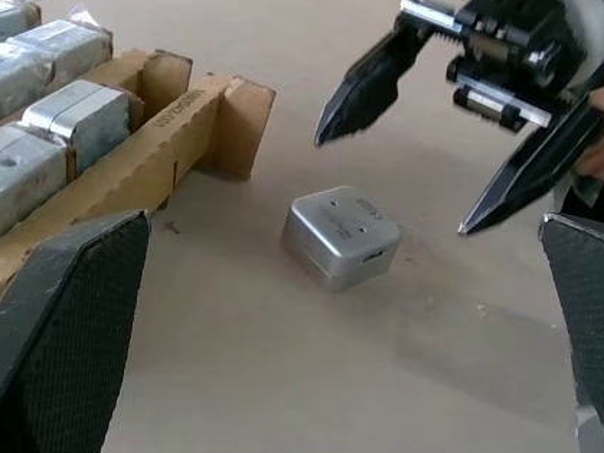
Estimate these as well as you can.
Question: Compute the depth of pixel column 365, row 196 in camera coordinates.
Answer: Somewhere near 0.266 meters.

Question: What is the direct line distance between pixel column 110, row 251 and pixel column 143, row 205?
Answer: About 0.158 meters, straight-line.

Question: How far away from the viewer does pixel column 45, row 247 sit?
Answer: Estimated at 0.077 meters.

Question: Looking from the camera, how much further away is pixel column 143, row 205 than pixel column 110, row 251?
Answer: Close to 0.152 meters.

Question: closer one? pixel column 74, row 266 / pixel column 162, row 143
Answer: Pixel column 74, row 266 is in front.

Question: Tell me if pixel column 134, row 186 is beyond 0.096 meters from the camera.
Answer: Yes.

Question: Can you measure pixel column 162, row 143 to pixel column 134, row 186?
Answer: Just about 0.025 meters.

